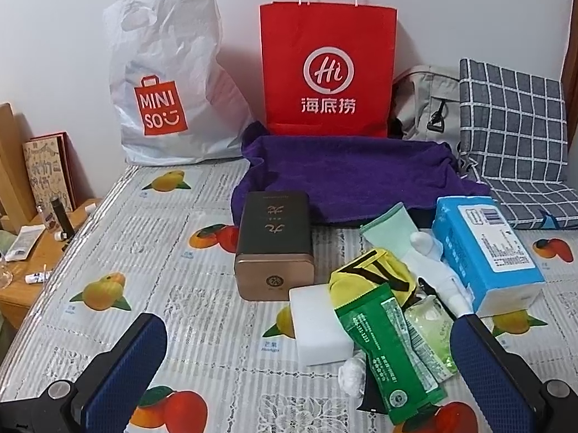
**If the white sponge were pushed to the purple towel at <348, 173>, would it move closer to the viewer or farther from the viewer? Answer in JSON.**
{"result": "farther"}

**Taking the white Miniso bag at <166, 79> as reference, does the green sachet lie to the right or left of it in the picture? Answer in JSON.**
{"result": "right"}

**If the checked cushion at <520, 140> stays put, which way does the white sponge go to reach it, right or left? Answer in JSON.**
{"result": "right"}

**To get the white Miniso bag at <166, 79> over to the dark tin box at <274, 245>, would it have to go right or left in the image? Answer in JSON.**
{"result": "right"}

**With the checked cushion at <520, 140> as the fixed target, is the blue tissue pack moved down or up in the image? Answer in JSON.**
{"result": "up"}

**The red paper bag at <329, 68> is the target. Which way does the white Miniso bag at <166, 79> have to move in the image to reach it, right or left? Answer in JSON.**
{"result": "right"}

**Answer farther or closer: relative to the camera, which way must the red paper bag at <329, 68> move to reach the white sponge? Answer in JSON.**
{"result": "closer"}

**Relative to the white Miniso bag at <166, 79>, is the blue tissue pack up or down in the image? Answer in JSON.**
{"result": "down"}

